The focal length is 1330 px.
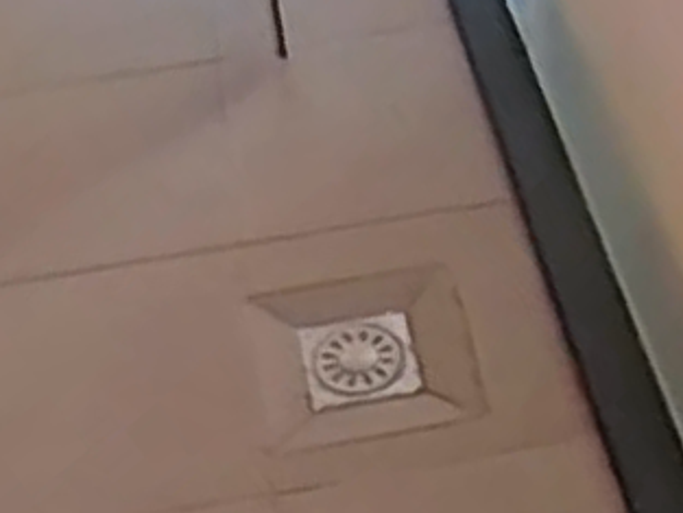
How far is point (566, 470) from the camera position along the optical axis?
1140 millimetres

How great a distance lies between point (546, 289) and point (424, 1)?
20.19 inches

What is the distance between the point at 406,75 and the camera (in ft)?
5.23

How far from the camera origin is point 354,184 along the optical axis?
4.960ft

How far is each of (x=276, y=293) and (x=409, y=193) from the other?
19.4cm

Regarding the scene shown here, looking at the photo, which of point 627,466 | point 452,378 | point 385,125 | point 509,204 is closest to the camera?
point 627,466

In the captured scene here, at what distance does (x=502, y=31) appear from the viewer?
5.069ft

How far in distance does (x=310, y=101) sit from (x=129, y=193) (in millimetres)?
246

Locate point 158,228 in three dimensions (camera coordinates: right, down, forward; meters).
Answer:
(-0.212, -0.032, 1.551)

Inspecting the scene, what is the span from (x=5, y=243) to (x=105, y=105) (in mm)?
219

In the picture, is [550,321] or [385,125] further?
[385,125]

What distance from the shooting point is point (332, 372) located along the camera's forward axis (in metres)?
1.26

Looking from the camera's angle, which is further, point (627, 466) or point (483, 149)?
point (483, 149)

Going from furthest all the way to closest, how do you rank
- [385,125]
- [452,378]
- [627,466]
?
1. [385,125]
2. [452,378]
3. [627,466]

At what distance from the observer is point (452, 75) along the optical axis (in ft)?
5.10

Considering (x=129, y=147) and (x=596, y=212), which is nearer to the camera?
(x=596, y=212)

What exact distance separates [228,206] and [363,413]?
1.284 ft

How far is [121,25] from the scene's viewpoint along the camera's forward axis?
1786 mm

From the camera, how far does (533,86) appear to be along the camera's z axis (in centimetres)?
148.1

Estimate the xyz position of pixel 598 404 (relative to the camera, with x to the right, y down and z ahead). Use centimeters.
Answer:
(22.8, 13.1, 117.1)

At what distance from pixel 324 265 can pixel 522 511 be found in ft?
1.36

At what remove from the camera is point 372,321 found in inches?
50.83

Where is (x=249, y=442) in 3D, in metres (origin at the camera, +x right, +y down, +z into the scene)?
(-0.086, 0.174, 1.244)
